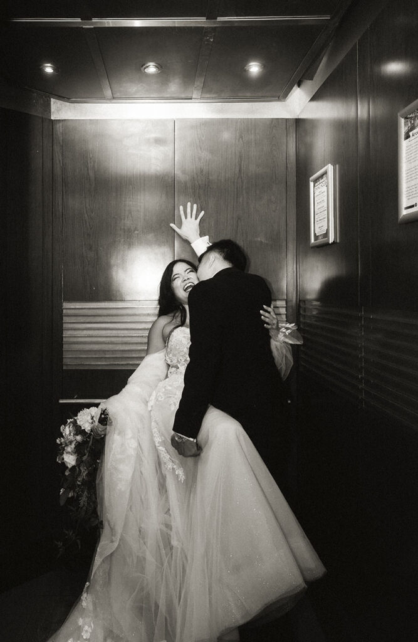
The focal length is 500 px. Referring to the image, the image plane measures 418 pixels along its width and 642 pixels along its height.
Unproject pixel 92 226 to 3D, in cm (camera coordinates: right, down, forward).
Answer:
(-81, -65, 349)

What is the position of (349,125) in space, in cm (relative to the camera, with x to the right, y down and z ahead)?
(64, -90, 231)

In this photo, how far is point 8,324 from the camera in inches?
133

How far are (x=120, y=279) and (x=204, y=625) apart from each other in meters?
2.21

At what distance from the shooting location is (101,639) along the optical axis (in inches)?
86.0

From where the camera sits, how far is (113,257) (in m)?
3.49

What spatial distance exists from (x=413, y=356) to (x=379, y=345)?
0.30 m

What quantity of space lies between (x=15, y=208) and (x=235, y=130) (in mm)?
1590

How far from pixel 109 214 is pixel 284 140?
4.29 feet

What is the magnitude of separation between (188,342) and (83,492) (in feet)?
3.39

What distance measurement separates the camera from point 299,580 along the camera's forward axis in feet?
6.38

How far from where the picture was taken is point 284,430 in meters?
2.43

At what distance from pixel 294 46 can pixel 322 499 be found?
8.01 feet

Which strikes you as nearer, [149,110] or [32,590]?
[32,590]

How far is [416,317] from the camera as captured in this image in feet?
5.46

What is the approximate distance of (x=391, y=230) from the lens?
1.85m

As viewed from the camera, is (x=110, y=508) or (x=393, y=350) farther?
(x=110, y=508)

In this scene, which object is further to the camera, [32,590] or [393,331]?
[32,590]

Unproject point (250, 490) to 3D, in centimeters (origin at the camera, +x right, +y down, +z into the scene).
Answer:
(17, 70, 207)

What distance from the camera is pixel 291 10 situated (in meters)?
2.34

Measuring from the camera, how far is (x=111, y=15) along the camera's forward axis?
2402 mm

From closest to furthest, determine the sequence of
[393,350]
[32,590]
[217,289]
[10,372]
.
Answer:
[393,350] → [217,289] → [32,590] → [10,372]

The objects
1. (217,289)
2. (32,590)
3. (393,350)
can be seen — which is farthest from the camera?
(32,590)
